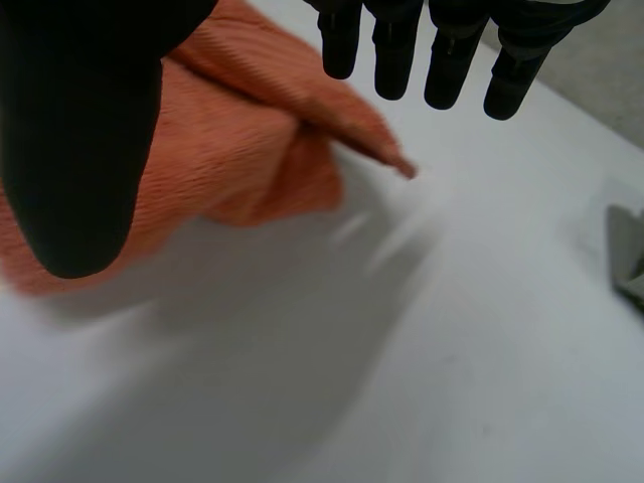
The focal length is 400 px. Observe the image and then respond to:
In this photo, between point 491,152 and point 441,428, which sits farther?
point 491,152

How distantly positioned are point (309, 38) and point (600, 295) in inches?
12.82

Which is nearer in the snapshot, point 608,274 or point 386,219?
point 386,219

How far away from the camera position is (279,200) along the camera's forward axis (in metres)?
0.201

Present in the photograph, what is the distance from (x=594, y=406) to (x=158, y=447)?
0.708 feet

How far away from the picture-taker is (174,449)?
5.11 inches

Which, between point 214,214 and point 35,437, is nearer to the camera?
point 35,437

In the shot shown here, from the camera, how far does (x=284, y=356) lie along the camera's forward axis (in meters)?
0.164

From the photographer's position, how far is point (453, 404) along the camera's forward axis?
17.9 cm

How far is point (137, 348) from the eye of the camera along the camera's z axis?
0.477ft

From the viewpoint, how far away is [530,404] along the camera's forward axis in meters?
0.195

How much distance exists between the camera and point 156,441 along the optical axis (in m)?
0.129

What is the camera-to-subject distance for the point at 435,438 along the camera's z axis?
16.6 centimetres

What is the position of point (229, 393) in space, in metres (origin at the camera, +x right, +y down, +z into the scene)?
(-0.033, 0.058, 0.147)

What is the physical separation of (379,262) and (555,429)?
0.386ft

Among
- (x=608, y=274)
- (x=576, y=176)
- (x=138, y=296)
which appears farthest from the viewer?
(x=576, y=176)

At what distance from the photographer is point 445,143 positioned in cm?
33.9

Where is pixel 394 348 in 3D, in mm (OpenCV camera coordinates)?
(36, 52, 187)

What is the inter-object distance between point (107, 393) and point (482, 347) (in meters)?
0.174

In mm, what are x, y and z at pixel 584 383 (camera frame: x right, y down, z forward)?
(147, 80, 217)

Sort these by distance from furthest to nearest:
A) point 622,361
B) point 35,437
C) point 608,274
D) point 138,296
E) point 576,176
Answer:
point 576,176
point 608,274
point 622,361
point 138,296
point 35,437

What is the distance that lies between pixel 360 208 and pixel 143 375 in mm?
151
